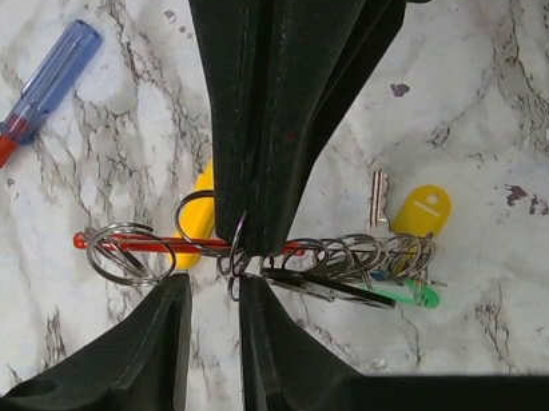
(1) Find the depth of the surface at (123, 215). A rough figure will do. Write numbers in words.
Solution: Thirty-three centimetres
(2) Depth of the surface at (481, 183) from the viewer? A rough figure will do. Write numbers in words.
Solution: Twenty-seven centimetres
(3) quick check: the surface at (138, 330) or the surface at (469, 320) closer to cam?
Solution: The surface at (138, 330)
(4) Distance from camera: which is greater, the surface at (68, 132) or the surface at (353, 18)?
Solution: The surface at (68, 132)
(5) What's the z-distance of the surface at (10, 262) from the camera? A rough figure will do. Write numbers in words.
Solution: Thirty-six centimetres
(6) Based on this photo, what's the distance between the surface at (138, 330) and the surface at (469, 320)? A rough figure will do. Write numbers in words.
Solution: Twenty centimetres
